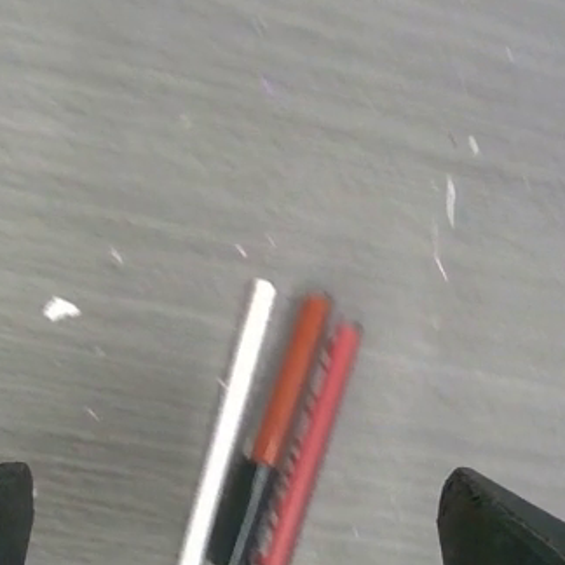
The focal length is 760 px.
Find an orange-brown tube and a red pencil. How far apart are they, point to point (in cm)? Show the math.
Orange-brown tube: pixel (307, 332), depth ≈ 26.8 cm
Red pencil: pixel (313, 431), depth ≈ 26.7 cm
Difference across the image ≈ 3.5 cm
Depth difference = 26.8 - 26.7 = 0.1 cm
Total distance = √(difference across the image² + depth difference²) = √(3.5² + 0.1²) = 3.5 cm
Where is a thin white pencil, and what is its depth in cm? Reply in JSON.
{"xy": [262, 295], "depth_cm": 27.2}
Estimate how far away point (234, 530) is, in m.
0.260
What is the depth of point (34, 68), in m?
0.264
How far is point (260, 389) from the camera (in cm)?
27.2
